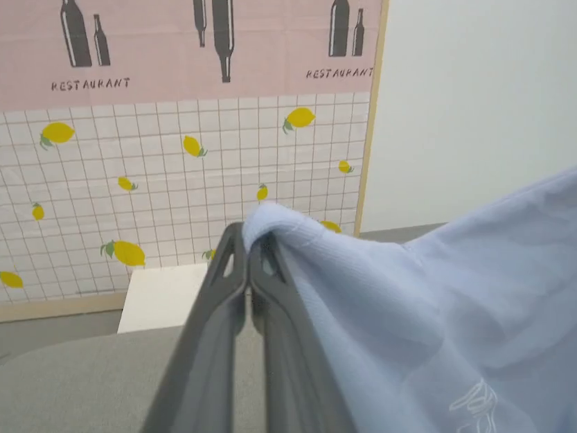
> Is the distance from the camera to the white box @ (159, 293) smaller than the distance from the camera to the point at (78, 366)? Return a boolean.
false
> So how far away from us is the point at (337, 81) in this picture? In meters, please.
about 0.846 m
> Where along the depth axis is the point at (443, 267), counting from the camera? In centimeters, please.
about 20.4 cm
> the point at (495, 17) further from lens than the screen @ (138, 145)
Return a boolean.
true
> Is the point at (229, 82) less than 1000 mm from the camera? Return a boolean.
true
